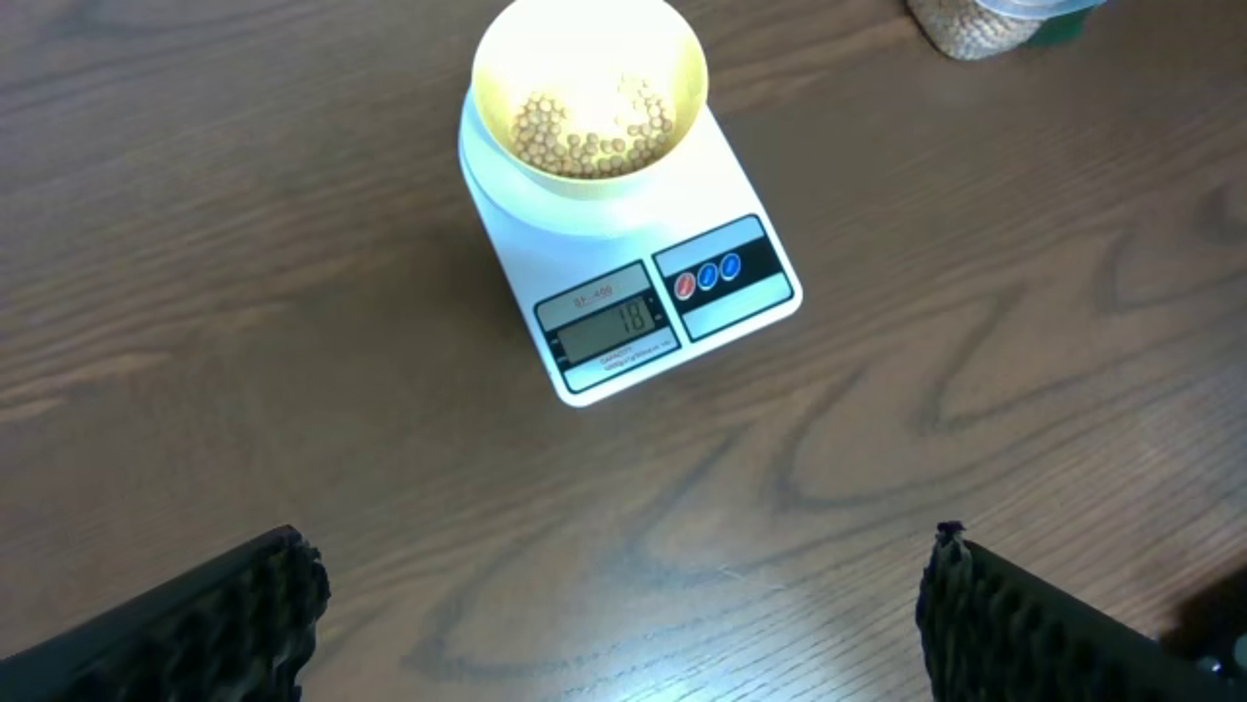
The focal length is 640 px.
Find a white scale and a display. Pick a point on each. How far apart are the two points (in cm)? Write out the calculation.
White scale: pixel (651, 275), depth: about 35.8 cm
Display: pixel (620, 322), depth: about 35.3 cm
Offset in the image plane: about 3.2 cm
Depth offset = 35.8 - 35.3 = 0.5 cm
Distance = sqrt(offset in the image plane^2 + depth offset^2) = sqrt(3.2^2 + 0.5^2) = 3.2 cm
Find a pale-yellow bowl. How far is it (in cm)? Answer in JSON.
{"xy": [560, 47], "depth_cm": 35.0}
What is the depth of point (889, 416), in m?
0.361
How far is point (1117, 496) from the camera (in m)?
0.352
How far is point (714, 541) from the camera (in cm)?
34.3
